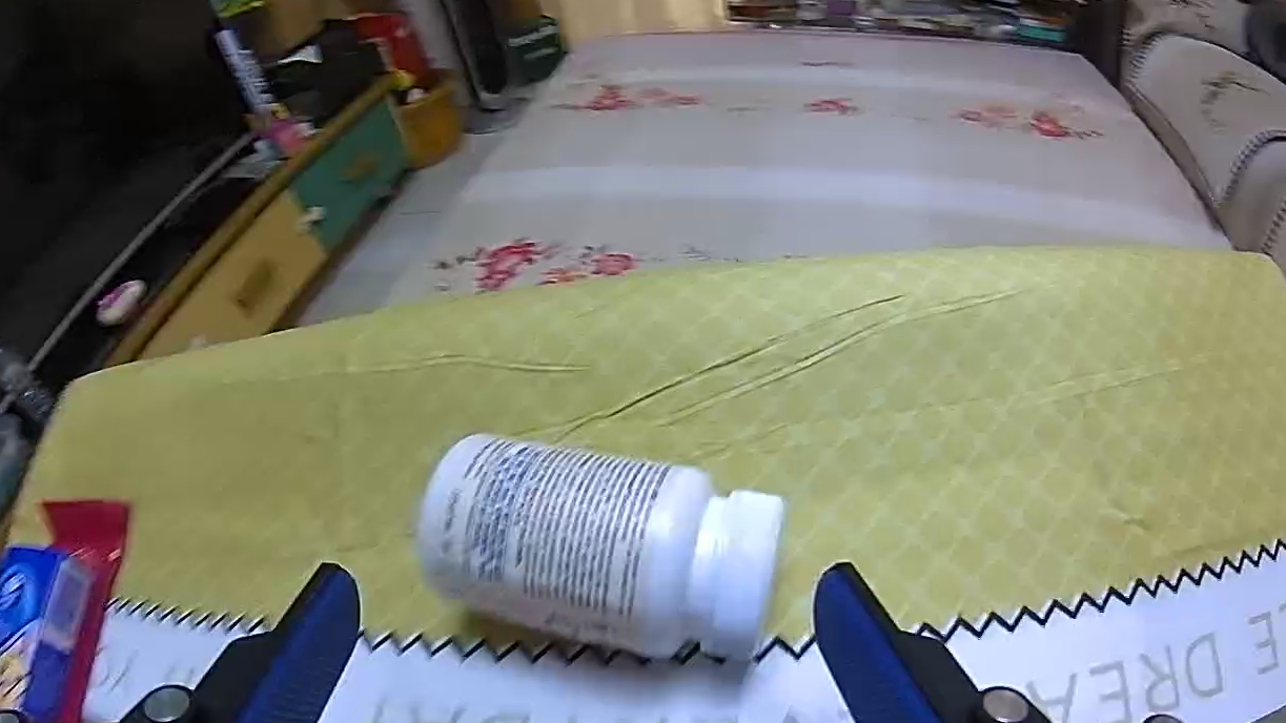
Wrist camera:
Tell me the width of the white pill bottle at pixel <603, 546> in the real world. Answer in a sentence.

The white pill bottle at pixel <603, 546> is roughly 1.8 inches across.

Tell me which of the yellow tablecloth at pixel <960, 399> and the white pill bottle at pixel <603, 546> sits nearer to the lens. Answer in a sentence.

Of the two, the yellow tablecloth at pixel <960, 399> and the white pill bottle at pixel <603, 546>, the one nearest the camera is the white pill bottle.

